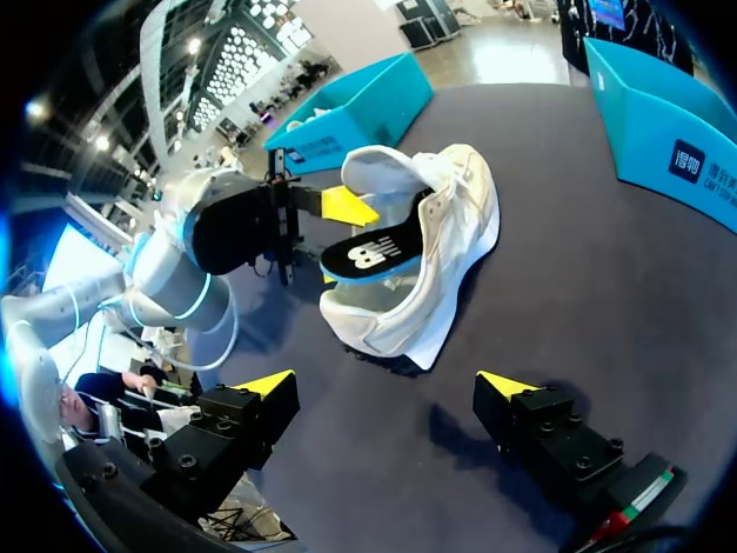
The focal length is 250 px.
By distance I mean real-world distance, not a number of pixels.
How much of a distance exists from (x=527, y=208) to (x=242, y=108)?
795.3 centimetres

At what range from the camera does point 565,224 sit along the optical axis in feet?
0.692

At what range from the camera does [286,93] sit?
18.153 feet

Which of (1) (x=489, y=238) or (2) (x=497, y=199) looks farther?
(2) (x=497, y=199)

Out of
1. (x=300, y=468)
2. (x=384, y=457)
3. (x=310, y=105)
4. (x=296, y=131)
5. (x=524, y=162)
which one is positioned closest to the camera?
(x=384, y=457)

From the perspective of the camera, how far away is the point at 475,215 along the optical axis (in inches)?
9.02

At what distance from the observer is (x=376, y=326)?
0.179 meters

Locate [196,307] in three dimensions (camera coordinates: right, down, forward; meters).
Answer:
(-0.256, 0.043, 0.301)

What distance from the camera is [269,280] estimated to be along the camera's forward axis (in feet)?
1.583

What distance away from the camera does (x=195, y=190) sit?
227 millimetres

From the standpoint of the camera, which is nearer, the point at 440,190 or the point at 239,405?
the point at 239,405

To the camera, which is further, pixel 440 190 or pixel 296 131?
pixel 296 131

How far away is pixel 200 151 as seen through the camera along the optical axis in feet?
17.236

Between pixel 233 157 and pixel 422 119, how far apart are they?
2689 mm

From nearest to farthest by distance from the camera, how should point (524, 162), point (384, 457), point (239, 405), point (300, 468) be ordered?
point (239, 405)
point (384, 457)
point (300, 468)
point (524, 162)

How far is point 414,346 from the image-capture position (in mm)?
213

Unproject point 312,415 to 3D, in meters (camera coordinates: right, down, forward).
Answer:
(-0.078, 0.183, 0.285)

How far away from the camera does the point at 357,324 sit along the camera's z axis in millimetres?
173

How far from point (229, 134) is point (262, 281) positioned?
24.776 feet

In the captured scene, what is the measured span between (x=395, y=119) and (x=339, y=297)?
0.419 m

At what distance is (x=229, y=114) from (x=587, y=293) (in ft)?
26.634

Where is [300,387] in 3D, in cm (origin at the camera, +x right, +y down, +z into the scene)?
(-9.9, 15.6, 31.7)

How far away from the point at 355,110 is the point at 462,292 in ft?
1.155
